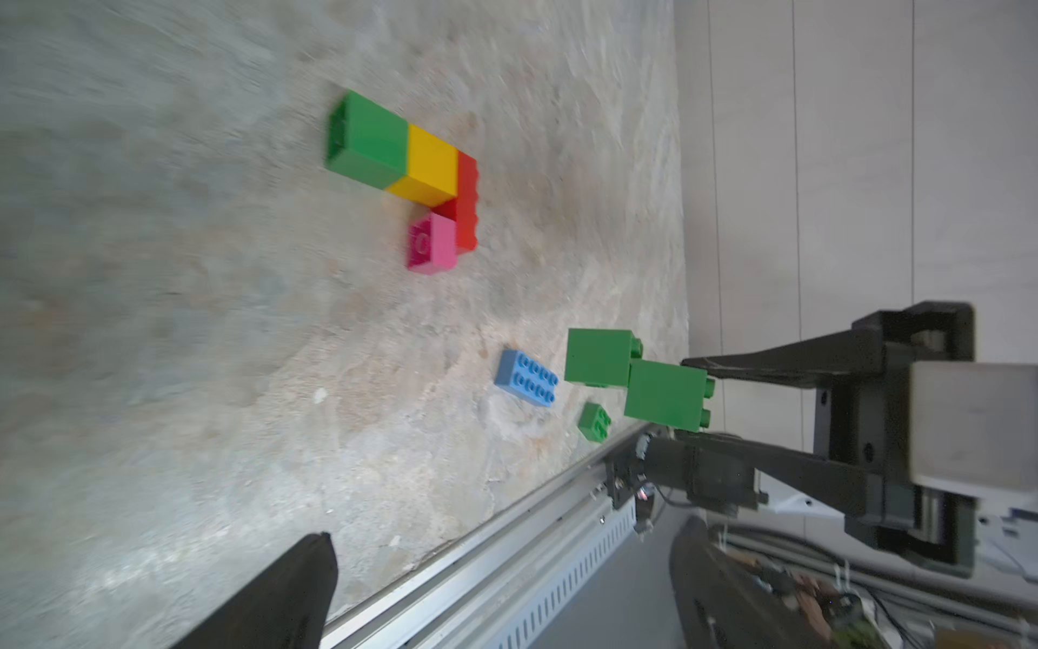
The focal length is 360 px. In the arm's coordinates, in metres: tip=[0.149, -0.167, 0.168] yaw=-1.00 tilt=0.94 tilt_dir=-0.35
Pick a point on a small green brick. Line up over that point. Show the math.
Small green brick: pixel (596, 422)
Where the gripper would land: (297, 447)
Error right in the image ≈ 0.297 m
Error up in the image ≈ -0.022 m (as if seen from straight overhead; perspective puts the point's pixel above the landing spot)
Image right, in the arm's axes = (cos(yaw), sin(yaw)) = (cos(-1.00), sin(-1.00)) = (0.540, -0.841)
Image up, in the arm's axes = (-sin(yaw), cos(yaw)) = (0.841, 0.540)
Move = error right × image right + error up × image up = 0.297 × (0.540, -0.841) + (-0.022) × (0.841, 0.540) = (0.142, -0.262) m
New position = tip + move = (0.149, -0.167) + (0.142, -0.262) = (0.291, -0.429) m
Distance to move = √(0.142² + (-0.262)²) = 0.298 m
Lined up to begin with (within 0.02 m)? 0.298 ≥ 0.02, so no
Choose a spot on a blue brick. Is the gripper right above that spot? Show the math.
Blue brick: pixel (527, 379)
Where the gripper would land: (297, 447)
Error right in the image ≈ 0.176 m
Error up in the image ≈ 0.028 m
Image right, in the arm's axes = (cos(yaw), sin(yaw)) = (cos(-1.00), sin(-1.00)) = (0.540, -0.841)
Image up, in the arm's axes = (-sin(yaw), cos(yaw)) = (0.841, 0.540)
Move = error right × image right + error up × image up = 0.176 × (0.540, -0.841) + 0.028 × (0.841, 0.540) = (0.119, -0.133) m
New position = tip + move = (0.149, -0.167) + (0.119, -0.133) = (0.268, -0.300) m
Distance to move = √(0.119² + (-0.133)²) = 0.178 m
Lined up (within 0.02 m)? 0.178 ≥ 0.02, so no
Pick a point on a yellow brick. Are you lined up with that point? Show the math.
Yellow brick: pixel (427, 185)
Where the gripper would land: (297, 447)
Error right in the image ≈ 0.064 m
Error up in the image ≈ 0.151 m
Image right, in the arm's axes = (cos(yaw), sin(yaw)) = (cos(-1.00), sin(-1.00)) = (0.540, -0.841)
Image up, in the arm's axes = (-sin(yaw), cos(yaw)) = (0.841, 0.540)
Move = error right × image right + error up × image up = 0.064 × (0.540, -0.841) + 0.151 × (0.841, 0.540) = (0.162, 0.028) m
New position = tip + move = (0.149, -0.167) + (0.162, 0.028) = (0.311, -0.139) m
Distance to move = √(0.162² + 0.028²) = 0.164 m
Lined up (within 0.02 m)? 0.164 ≥ 0.02, so no
